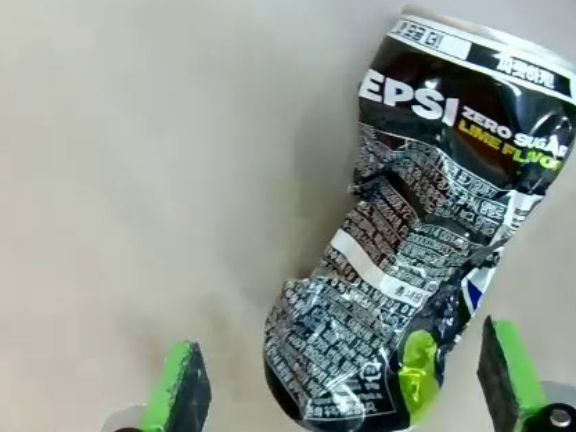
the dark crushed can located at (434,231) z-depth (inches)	4.9
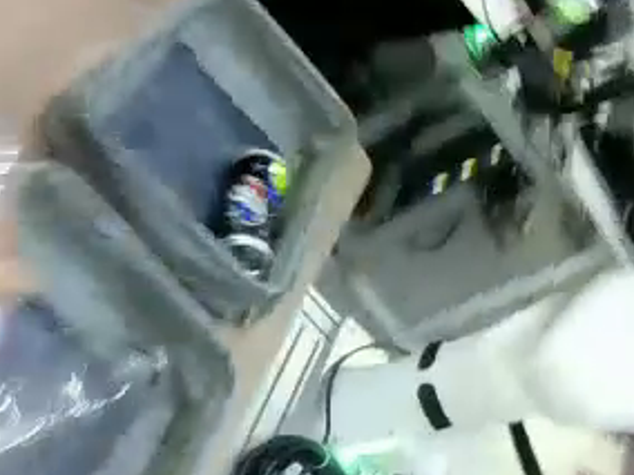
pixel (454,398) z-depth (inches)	33.3
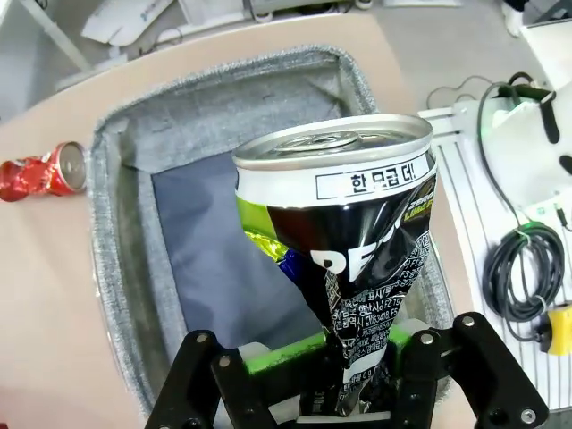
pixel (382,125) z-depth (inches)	3.6
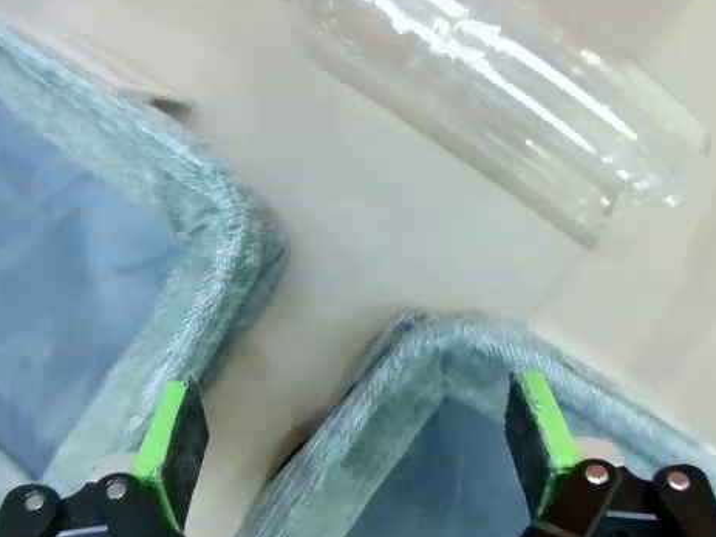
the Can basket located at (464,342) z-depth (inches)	7.6
